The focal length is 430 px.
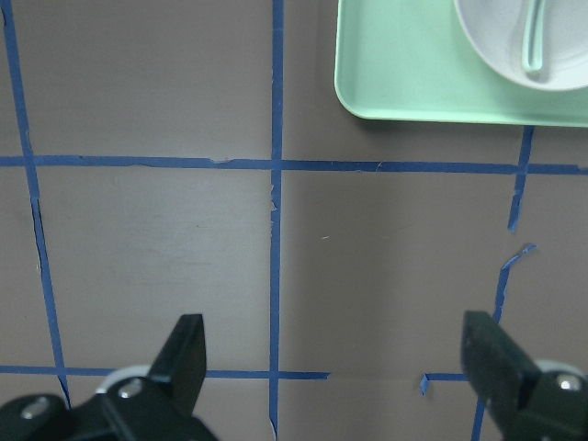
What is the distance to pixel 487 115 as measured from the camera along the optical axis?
39.9 cm

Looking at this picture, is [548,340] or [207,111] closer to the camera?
[207,111]

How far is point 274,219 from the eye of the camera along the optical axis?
429 millimetres

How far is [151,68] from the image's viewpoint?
1.275 ft

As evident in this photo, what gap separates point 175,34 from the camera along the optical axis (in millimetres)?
381

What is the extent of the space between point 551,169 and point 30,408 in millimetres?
453

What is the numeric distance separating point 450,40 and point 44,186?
40.6 cm

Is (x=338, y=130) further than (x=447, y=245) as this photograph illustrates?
No

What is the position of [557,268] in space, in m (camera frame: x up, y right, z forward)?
(-0.051, 0.266, 0.446)

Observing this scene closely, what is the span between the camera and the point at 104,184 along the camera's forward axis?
418 mm

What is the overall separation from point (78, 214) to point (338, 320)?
0.29m

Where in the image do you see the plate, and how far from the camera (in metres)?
(502, 38), 0.383 metres

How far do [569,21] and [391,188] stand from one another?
213mm

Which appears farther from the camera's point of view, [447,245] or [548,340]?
[548,340]

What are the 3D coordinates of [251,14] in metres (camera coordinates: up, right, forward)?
(0.180, -0.044, 0.377)

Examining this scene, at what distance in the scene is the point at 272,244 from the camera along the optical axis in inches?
17.19

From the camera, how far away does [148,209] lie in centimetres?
42.6

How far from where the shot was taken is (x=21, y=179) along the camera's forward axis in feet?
1.36
